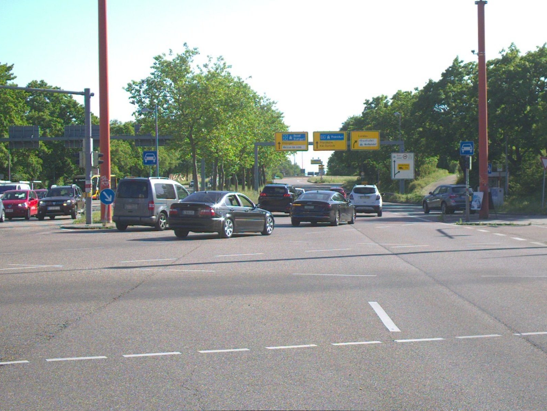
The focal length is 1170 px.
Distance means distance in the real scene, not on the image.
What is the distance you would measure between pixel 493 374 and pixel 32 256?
17.2 metres

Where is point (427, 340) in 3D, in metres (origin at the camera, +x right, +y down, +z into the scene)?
(1.58, 1.38, 12.06)

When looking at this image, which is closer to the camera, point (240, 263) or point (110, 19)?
point (240, 263)

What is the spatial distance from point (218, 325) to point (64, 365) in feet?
9.87

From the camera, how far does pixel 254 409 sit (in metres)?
8.28

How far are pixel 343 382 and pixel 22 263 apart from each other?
1437cm

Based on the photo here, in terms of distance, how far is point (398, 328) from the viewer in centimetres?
1301

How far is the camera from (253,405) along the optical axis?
8405 millimetres

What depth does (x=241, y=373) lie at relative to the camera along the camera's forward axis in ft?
32.4

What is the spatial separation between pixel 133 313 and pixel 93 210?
35.6 meters

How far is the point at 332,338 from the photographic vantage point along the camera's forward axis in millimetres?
12134

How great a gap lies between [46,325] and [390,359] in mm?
4168

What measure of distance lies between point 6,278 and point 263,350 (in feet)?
30.0

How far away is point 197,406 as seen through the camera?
842 cm

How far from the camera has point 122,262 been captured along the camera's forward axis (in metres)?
23.2

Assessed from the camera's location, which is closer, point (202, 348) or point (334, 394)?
point (334, 394)

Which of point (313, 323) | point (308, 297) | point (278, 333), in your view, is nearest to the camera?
point (278, 333)

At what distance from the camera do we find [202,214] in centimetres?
3323

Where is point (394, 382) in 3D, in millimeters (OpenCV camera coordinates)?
(974, 1411, 9418)

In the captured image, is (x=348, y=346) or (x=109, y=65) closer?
(x=348, y=346)

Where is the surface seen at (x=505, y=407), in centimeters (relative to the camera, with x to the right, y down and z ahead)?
(165, 143, 835)

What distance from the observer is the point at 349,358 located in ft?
35.3

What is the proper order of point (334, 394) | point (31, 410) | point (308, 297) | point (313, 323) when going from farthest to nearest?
point (308, 297)
point (313, 323)
point (334, 394)
point (31, 410)
